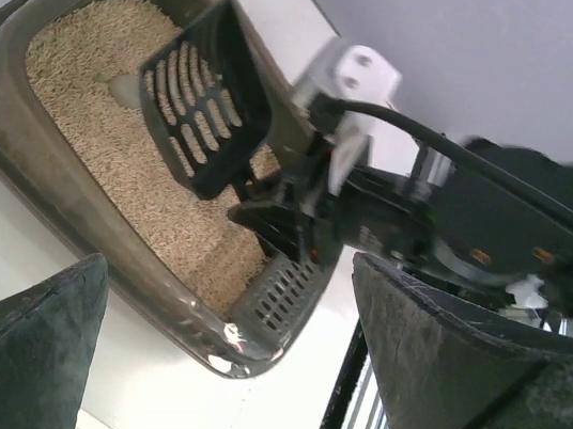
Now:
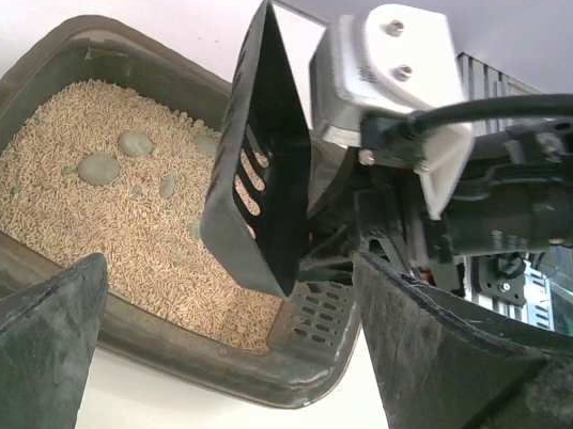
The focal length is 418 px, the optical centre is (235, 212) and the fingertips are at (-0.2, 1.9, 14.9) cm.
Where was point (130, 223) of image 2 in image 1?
[140, 156]
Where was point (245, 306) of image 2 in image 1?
[209, 273]
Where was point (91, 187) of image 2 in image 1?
[116, 105]
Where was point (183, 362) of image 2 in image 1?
[154, 302]
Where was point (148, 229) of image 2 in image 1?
[153, 168]
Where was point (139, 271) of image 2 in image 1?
[132, 204]
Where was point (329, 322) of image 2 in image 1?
[284, 314]
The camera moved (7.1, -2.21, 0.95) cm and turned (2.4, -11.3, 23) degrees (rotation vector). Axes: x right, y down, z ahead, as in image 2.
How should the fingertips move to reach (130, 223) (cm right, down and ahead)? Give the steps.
In image 1: (140, 156)
Lens distortion: small
Without the rotation = (140, 156) rotated by (-2.4, 11.3, -23) degrees = (212, 199)
Shift in x = 212 - 130 = 82 px
Pixels from centre = 212 - 235 = -23 px
Depth = (focal length * move right - pixels from centre * move ahead) / shift = (418 * 7.1 - (-23) * 0.95) / 82 = (2967.8 - (-21.85)) / 82 = 2989.65 / 82 = 36.5 cm
Right of the camera = (x - centre x) * depth / focal length = (130 - 235) * 36.5 / 418 = -9.2 cm
Down from the camera = (y - centre y) * depth / focal length = (223 - 212) * 36.5 / 418 = 1.0 cm
Offset = (right, down, depth) - fingertips = (-9.2, 1.0, 36.5) - (-0.2, 1.9, 14.9) = (-9.0, -0.9, 21.6) cm
Between the fingers? no
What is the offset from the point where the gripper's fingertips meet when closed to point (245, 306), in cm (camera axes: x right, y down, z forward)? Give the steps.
In image 1: (209, 273)
Lens distortion: small
Without the rotation = (209, 273) rotated by (-2.4, 11.3, -23) degrees = (320, 280)
Shift in x = 320 - 245 = 75 px
Pixels from centre = 320 - 235 = 85 px
Depth = (focal length * move right - pixels from centre * move ahead) / shift = (418 * 7.1 - 85 * 0.95) / 75 = (2967.8 - 80.75) / 75 = 2887.05 / 75 = 38.5 cm
Right of the camera = (x - centre x) * depth / focal length = (245 - 235) * 38.5 / 418 = 0.9 cm
Down from the camera = (y - centre y) * depth / focal length = (306 - 212) * 38.5 / 418 = 8.7 cm
Offset = (right, down, depth) - fingertips = (0.9, 8.7, 38.5) - (-0.2, 1.9, 14.9) = (1.1, 6.8, 23.6) cm
Between the fingers? no
